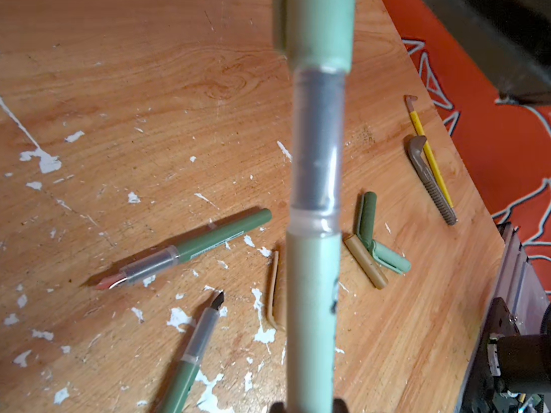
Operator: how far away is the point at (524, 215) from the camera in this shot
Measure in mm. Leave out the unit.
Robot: 604
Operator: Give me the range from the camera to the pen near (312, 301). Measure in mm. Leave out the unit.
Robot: 62
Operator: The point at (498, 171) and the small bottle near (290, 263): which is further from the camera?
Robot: not visible
